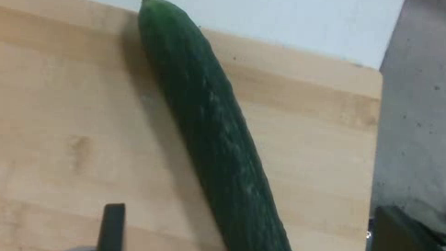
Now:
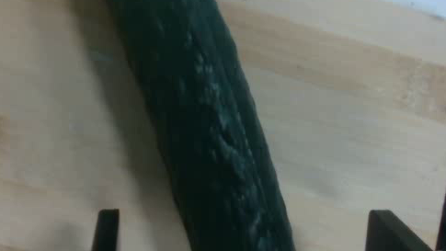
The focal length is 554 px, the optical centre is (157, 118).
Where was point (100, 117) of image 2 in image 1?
[148, 136]
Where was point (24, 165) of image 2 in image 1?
[102, 167]
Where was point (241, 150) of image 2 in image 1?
[239, 146]
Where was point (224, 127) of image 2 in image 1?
[228, 132]
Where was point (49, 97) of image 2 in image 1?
[116, 125]
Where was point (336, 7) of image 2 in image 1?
[292, 62]
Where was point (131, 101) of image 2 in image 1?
[167, 125]
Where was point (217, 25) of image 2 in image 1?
[220, 73]
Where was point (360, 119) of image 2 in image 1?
[314, 131]
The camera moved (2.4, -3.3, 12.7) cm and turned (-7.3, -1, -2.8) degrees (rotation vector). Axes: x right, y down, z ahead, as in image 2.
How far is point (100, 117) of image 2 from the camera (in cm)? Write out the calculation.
Same point in image 1: (148, 136)
Lens distortion: small
With the camera's turn undone = (148, 136) rotated by (7.3, 1, 2.8) degrees = (159, 65)
Parallax in x = 159 - 100 = 59 px
Pixels from centre = 159 - 157 = 2 px
Depth = (focal length * move right - pixels from centre * move ahead) / parallax = (554 * 2.4 - 2 * 12.7) / 59 = (1329.6 - 25.4) / 59 = 1304.2 / 59 = 22.1 cm
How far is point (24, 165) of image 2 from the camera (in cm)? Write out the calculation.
Same point in image 1: (102, 167)
Lens distortion: small
With the camera's turn undone = (102, 167) rotated by (7.3, 1, 2.8) degrees = (111, 94)
Parallax in x = 111 - 24 = 87 px
Pixels from centre = 111 - 157 = -46 px
Depth = (focal length * move right - pixels from centre * move ahead) / parallax = (554 * 2.4 - (-46) * 12.7) / 87 = (1329.6 - (-584.2)) / 87 = 1913.8 / 87 = 22.0 cm
